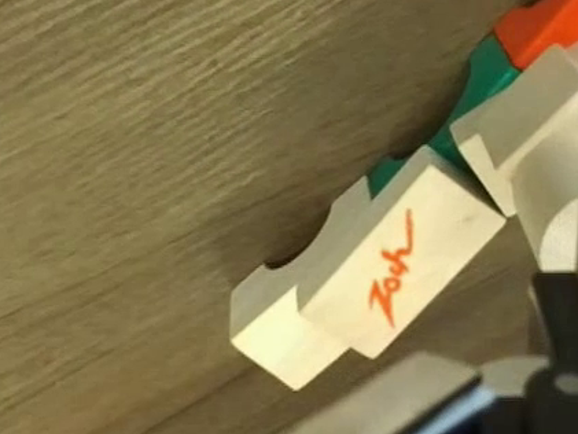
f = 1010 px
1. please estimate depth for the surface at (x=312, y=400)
36.3 centimeters
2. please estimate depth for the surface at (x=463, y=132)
26.6 centimeters
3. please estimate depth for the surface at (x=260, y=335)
31.2 centimeters
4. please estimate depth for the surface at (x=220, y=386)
35.8 centimeters
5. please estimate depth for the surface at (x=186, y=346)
35.0 centimeters
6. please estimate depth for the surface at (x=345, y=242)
28.8 centimeters
